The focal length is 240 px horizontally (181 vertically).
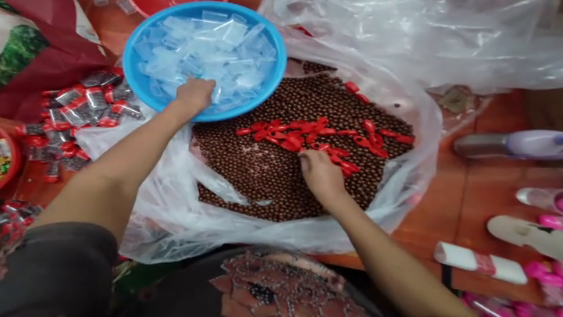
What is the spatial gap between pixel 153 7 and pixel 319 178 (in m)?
0.668

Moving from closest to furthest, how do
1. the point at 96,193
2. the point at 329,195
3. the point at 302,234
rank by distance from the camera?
the point at 96,193 → the point at 329,195 → the point at 302,234

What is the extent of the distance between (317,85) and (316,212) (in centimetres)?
37.3

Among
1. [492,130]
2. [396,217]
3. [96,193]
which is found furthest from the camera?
[492,130]

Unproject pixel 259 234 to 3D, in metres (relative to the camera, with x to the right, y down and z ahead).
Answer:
(-0.048, 0.195, 0.521)

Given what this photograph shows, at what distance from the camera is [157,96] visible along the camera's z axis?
0.459 metres

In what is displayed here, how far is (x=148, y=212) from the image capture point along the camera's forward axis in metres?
0.502

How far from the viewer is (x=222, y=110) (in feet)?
1.672

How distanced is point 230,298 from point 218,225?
0.318m

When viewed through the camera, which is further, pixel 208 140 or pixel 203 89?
pixel 208 140

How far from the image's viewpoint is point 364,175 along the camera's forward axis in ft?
1.906

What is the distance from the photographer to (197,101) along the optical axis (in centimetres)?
40.1

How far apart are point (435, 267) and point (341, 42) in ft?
2.132

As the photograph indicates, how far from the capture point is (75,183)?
0.225m

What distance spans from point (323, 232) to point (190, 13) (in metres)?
0.653

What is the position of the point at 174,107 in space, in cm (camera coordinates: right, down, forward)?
(-17.4, -10.9, 36.6)

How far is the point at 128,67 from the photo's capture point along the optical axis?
40.7 cm

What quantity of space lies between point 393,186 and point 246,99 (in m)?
0.383

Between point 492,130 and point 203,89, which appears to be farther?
point 492,130

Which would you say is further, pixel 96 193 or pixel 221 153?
pixel 221 153

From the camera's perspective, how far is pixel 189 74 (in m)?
0.501

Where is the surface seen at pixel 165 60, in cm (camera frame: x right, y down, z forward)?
(-23.9, -27.0, 44.5)

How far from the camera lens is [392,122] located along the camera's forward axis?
60.9cm
